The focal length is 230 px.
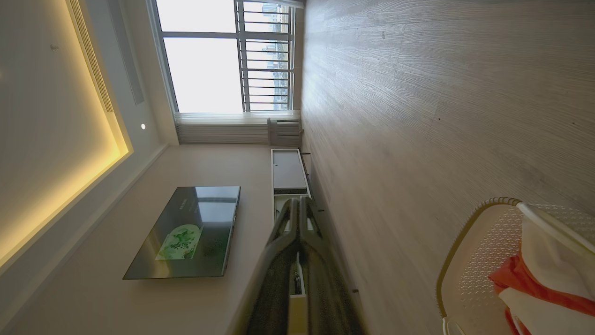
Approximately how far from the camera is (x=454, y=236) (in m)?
0.635

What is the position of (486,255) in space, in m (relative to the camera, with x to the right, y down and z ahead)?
(0.339, 0.158, 0.406)

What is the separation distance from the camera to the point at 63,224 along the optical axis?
2107 mm

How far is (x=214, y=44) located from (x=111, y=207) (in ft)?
9.288

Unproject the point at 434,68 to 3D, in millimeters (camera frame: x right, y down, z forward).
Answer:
(407, -293, 678)

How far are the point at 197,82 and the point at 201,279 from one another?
11.264ft

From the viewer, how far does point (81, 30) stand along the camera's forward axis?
2558mm

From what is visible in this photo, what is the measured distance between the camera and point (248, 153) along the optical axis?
361.9 centimetres

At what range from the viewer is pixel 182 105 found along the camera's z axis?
4.239 metres

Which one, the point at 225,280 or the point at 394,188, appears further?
the point at 225,280

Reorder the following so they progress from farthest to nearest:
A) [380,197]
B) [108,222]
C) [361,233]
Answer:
1. [108,222]
2. [361,233]
3. [380,197]

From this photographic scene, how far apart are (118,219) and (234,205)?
125.0 cm

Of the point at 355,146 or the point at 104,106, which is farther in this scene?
the point at 104,106

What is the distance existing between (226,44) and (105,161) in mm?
2476

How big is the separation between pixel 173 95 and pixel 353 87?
3.780 metres

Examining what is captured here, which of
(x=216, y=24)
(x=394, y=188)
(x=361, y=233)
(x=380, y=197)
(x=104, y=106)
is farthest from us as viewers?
(x=216, y=24)

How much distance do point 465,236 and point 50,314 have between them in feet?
8.261

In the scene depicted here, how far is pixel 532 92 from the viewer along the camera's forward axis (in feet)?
1.359

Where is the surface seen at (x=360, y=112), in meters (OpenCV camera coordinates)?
(0.346, -0.300, 1.273)

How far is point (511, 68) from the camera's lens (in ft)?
1.482

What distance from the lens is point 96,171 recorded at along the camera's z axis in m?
2.733

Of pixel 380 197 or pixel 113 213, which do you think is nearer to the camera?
pixel 380 197

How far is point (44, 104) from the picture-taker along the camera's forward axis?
2.180 m
